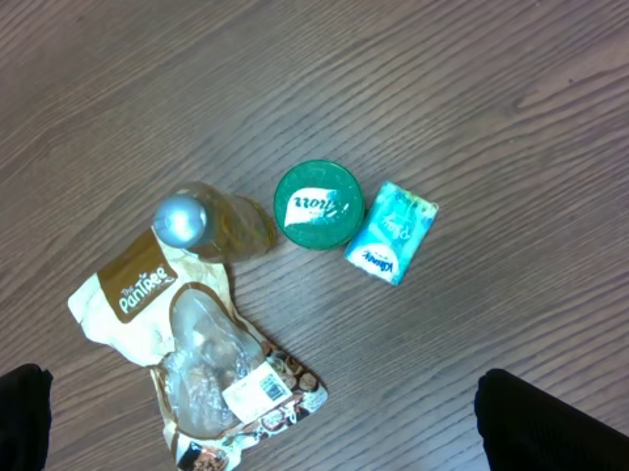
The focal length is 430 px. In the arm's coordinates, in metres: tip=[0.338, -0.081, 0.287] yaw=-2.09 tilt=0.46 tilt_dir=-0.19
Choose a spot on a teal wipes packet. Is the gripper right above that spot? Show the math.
Teal wipes packet: pixel (380, 250)
Going straight down, the gripper lands at: (326, 274)
Error right in the image ≈ 0.046 m
Error up in the image ≈ 0.023 m
Image right, in the arm's axes = (cos(yaw), sin(yaw)) = (cos(-2.09), sin(-2.09)) = (-0.496, -0.868)
Image up, in the arm's axes = (-sin(yaw), cos(yaw)) = (0.868, -0.496)
Move = error right × image right + error up × image up = 0.046 × (-0.496, -0.868) + 0.023 × (0.868, -0.496) = (-0.003, -0.051) m
Goal = tip + move = (0.338, -0.081) + (-0.003, -0.051) = (0.335, -0.132) m
Distance to move = √((-0.003)² + (-0.051)²) = 0.051 m
Lined up (within 0.02 m)? 0.051 ≥ 0.02, so no
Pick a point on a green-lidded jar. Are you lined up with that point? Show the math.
Green-lidded jar: pixel (320, 203)
Going straight down, the gripper lands at: (326, 274)
Error right in the image ≈ -0.001 m
Error up in the image ≈ 0.057 m
Image right, in the arm's axes = (cos(yaw), sin(yaw)) = (cos(-2.09), sin(-2.09)) = (-0.496, -0.868)
Image up, in the arm's axes = (-sin(yaw), cos(yaw)) = (0.868, -0.496)
Move = error right × image right + error up × image up = -0.001 × (-0.496, -0.868) + 0.057 × (0.868, -0.496) = (0.050, -0.027) m
Goal = tip + move = (0.338, -0.081) + (0.050, -0.027) = (0.388, -0.108) m
Distance to move = √(0.050² + (-0.027)²) = 0.057 m
Lined up (within 0.02 m)? 0.057 ≥ 0.02, so no
